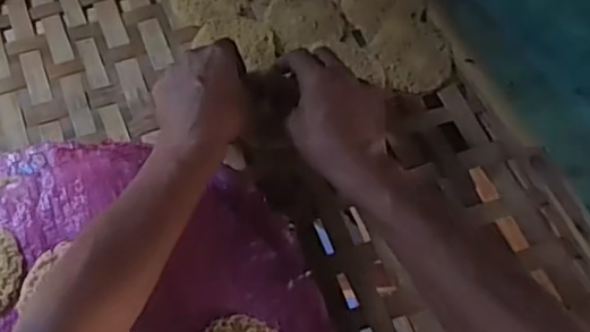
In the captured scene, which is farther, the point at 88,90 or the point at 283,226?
the point at 88,90

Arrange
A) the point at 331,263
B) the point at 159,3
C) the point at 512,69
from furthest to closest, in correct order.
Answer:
the point at 512,69
the point at 159,3
the point at 331,263

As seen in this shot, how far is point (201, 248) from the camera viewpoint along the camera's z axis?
50.5cm

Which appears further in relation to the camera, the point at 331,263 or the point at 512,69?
the point at 512,69

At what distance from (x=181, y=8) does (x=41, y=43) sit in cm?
14.5

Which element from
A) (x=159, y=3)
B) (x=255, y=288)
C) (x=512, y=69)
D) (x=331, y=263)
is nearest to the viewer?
(x=255, y=288)

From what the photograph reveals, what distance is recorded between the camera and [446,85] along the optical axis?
648mm

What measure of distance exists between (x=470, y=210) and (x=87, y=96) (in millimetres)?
361

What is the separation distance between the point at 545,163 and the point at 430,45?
0.15 m

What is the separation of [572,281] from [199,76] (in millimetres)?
345

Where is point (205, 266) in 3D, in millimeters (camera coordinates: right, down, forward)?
(-69, 76, 498)

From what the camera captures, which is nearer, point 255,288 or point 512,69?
point 255,288

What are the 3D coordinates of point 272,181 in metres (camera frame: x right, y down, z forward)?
(-0.022, 0.014, 0.595)

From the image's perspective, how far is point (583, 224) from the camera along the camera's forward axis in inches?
23.10

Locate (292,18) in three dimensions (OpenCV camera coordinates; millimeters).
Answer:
(-4, -146, 658)

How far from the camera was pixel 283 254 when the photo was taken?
538 millimetres

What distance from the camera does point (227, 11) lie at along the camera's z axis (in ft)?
2.15

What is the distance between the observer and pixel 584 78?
70.3cm

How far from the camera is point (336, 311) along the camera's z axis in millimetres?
546

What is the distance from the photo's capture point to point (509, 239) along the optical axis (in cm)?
58.5

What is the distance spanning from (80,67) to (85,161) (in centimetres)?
13.9

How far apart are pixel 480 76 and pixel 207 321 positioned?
346 mm

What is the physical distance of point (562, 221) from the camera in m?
0.59
